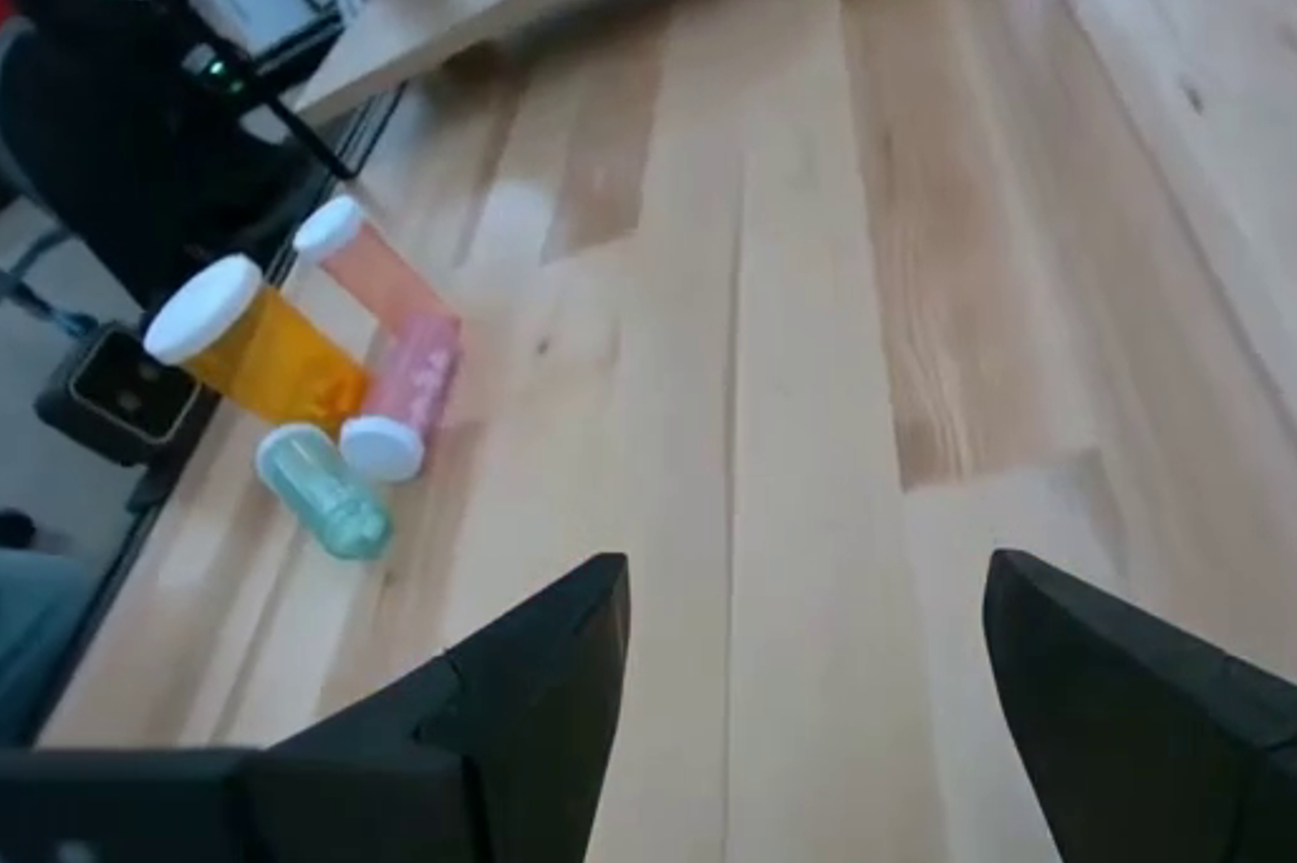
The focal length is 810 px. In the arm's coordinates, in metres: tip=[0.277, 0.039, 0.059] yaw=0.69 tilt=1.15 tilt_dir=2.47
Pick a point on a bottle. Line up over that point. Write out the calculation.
Bottle: at (228, 331)
Where the gripper would land: (937, 763)
Offset right in the image ~ -0.197 m
Offset up in the image ~ 0.154 m
Image right, in the arm's axes = (cos(yaw), sin(yaw)) = (cos(0.69), sin(0.69)) = (0.771, 0.637)
Image up, in the arm's axes = (-sin(yaw), cos(yaw)) = (-0.637, 0.771)
Move = offset right * image right + offset up * image up = -0.197 * (0.771, 0.637) + 0.154 * (-0.637, 0.771) = (-0.250, -0.007) m
New position = tip + move = (0.277, 0.039) + (-0.250, -0.007) = (0.027, 0.032) m
Length of the move = sqrt((-0.250)**2 + (-0.007)**2) = 0.250 m
Lined up already (within 0.02 m)? 0.250 >= 0.02, so no
